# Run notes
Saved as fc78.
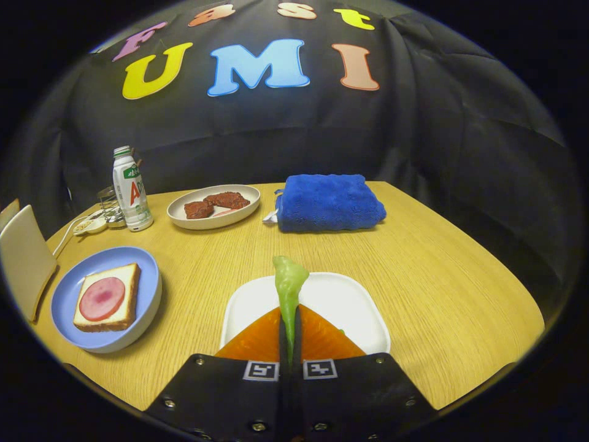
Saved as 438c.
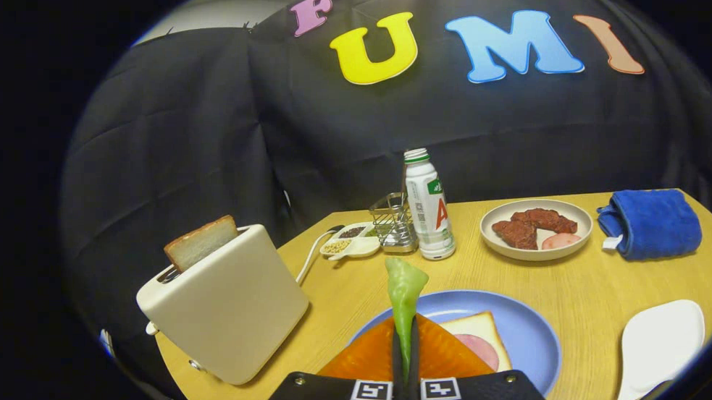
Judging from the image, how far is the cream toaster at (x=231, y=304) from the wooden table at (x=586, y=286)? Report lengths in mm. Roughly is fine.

Close to 443 mm.

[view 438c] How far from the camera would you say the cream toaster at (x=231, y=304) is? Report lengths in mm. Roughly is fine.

Around 221 mm.

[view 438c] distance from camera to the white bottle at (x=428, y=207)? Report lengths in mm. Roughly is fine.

About 359 mm.

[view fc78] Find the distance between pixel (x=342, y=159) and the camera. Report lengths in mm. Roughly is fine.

The camera is 713 mm from pixel (x=342, y=159).

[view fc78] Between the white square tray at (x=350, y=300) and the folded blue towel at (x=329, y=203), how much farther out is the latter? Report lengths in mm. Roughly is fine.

by 142 mm

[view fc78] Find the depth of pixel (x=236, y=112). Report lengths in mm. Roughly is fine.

I'd say 584 mm.

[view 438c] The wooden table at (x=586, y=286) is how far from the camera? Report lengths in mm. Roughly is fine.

Its depth is about 175 mm.

